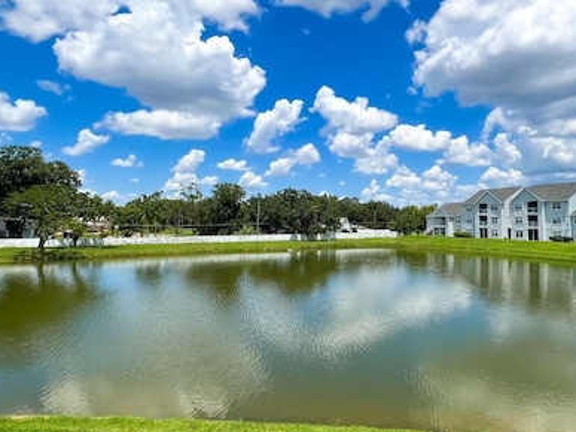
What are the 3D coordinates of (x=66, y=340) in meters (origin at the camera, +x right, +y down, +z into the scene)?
(-6.61, 3.74, 14.55)

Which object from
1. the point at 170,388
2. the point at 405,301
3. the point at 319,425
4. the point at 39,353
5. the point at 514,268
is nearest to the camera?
the point at 319,425

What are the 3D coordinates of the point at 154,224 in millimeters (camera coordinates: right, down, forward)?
(-19300, 1124, 68816)

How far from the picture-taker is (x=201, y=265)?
35344mm

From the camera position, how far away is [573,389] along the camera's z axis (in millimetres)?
9827

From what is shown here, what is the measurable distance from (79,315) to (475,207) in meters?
54.4

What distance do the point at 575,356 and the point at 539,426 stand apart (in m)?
4.99

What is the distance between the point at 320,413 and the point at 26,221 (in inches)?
2206

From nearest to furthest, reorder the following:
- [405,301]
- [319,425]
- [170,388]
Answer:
[319,425] < [170,388] < [405,301]

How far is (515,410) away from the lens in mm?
8902

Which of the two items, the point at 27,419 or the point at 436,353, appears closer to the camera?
the point at 27,419

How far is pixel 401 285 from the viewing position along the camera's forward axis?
983 inches

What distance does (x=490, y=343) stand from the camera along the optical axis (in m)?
13.4

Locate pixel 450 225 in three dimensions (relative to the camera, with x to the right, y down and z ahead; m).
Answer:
(24.45, 1.44, 65.05)

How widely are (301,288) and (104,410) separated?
1533 centimetres

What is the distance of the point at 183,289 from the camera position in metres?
24.1

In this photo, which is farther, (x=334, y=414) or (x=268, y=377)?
(x=268, y=377)

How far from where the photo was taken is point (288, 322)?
16.5 m

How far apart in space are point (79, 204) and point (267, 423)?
43128 millimetres

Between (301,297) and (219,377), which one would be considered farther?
(301,297)

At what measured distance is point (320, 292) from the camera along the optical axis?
894 inches

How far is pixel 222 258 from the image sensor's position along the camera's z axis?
136 feet

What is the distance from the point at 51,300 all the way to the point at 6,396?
11743mm
